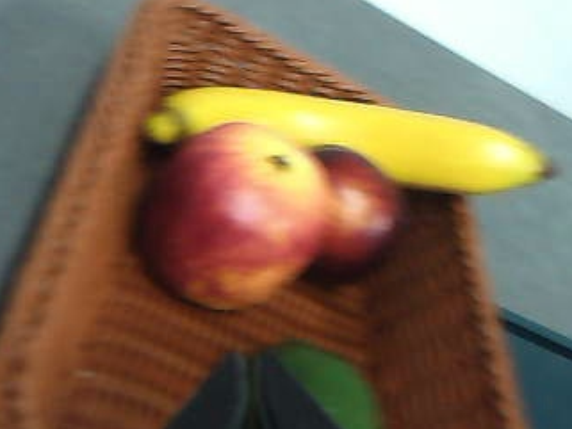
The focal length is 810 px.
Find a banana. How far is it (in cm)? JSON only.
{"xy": [426, 150], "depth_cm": 39.0}
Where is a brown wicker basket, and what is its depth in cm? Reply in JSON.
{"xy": [93, 358], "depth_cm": 28.9}
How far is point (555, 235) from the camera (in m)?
0.597
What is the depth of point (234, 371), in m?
0.113
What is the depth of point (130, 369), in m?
0.295
